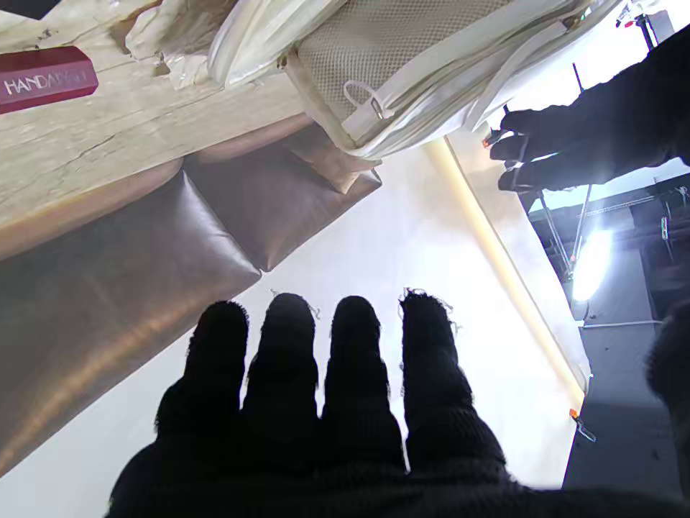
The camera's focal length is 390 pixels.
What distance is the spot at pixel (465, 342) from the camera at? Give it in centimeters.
~95.6 cm

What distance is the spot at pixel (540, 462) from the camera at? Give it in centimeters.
~97.8 cm

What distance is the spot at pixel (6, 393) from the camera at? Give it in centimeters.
~38.2 cm

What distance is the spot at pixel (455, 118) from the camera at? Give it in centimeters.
~34.6 cm

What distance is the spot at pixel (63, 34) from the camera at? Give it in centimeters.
~18.9 cm

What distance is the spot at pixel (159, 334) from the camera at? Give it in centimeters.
~49.3 cm

